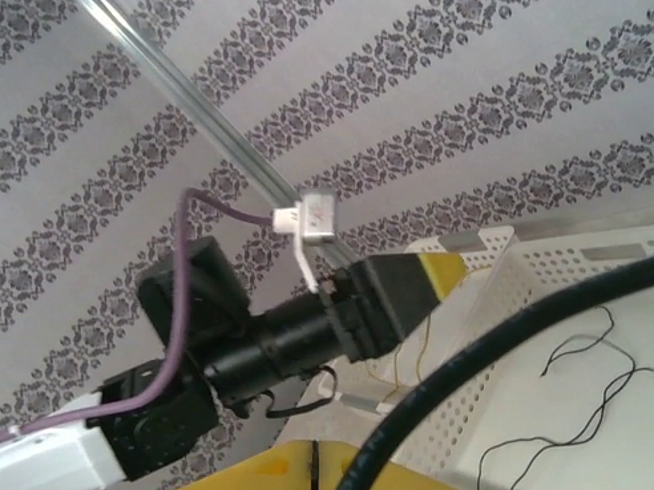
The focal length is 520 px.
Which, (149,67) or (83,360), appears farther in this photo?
(149,67)

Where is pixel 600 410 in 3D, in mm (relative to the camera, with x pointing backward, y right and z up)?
(-511, 269, -164)

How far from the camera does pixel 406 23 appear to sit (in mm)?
657

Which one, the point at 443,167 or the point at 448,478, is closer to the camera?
the point at 448,478

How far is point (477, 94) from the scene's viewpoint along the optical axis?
680mm

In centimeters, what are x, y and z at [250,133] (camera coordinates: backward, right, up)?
(-97.0, -14.1, 20.5)

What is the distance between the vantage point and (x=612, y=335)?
565mm

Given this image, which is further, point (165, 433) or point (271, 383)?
point (271, 383)

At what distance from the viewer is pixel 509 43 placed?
2.007ft

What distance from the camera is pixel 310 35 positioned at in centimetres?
74.1

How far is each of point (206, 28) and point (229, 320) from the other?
61.5 centimetres

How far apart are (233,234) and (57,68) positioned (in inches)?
15.45

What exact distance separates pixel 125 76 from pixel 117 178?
183 mm

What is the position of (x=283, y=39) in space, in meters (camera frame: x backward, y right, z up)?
(-0.768, -0.063, 0.297)

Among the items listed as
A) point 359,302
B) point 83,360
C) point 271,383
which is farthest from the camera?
point 83,360

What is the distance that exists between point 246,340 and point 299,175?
643 millimetres

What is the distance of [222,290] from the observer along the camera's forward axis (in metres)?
0.36

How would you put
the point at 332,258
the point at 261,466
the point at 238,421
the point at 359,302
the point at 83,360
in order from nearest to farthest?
the point at 261,466
the point at 359,302
the point at 83,360
the point at 238,421
the point at 332,258

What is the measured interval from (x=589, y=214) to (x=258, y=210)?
569mm

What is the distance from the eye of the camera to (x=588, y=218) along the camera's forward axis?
0.73 m

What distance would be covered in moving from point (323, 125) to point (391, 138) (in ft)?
0.39

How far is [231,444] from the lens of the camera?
895 millimetres

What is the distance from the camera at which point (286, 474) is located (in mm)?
76
